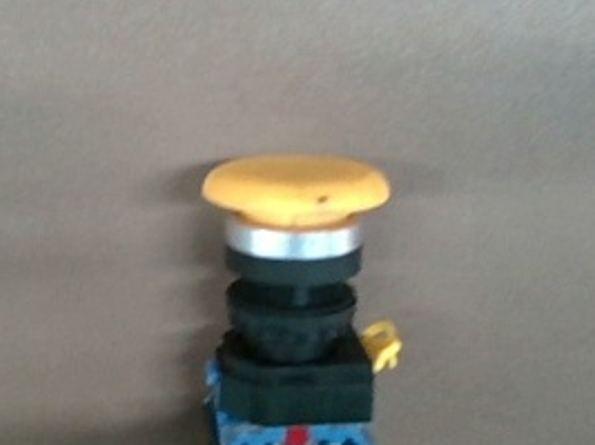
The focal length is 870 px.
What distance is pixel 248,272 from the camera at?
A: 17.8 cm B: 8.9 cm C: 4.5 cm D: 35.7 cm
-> A
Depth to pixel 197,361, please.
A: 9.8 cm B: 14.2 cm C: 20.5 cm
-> C
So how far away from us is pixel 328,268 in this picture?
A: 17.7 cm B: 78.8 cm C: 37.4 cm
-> A
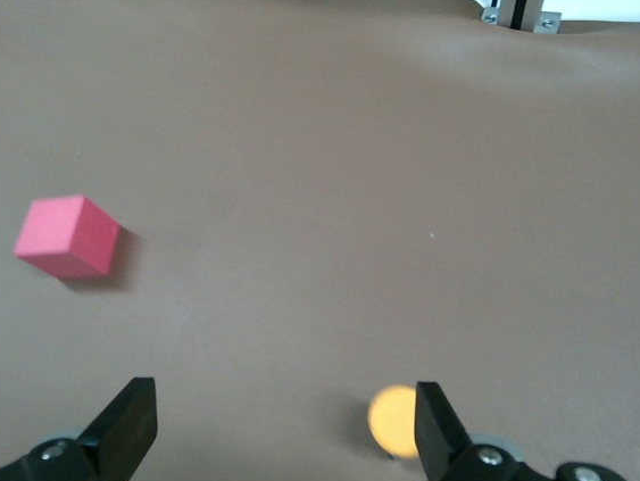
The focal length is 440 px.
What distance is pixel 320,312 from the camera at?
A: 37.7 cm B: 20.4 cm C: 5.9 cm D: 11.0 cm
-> A
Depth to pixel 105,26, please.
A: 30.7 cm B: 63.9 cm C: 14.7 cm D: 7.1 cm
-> B
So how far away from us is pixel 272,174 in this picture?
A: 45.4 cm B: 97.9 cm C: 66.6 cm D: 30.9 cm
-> A
